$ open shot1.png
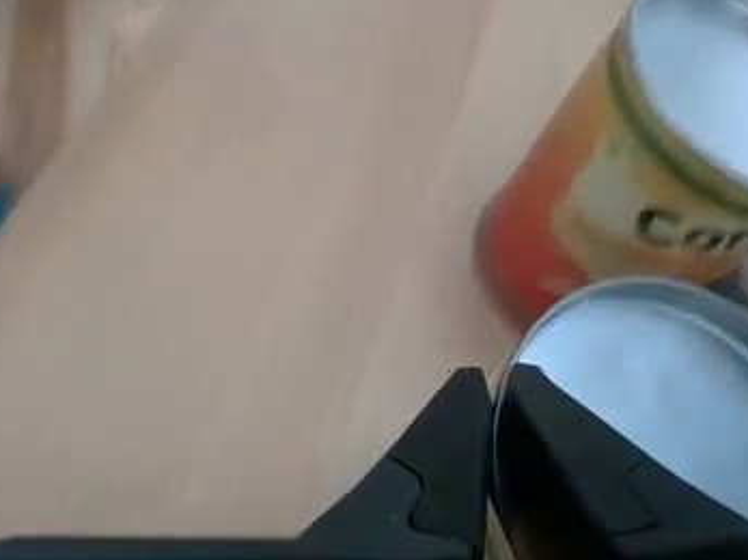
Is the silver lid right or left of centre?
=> right
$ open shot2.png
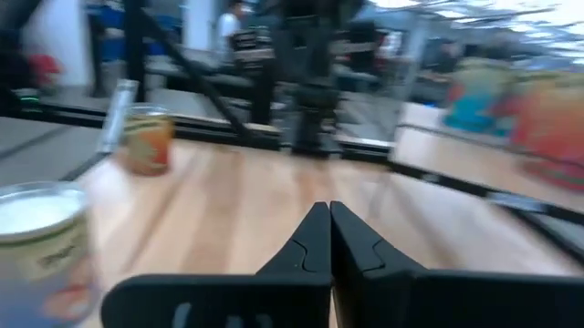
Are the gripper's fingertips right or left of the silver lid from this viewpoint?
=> right
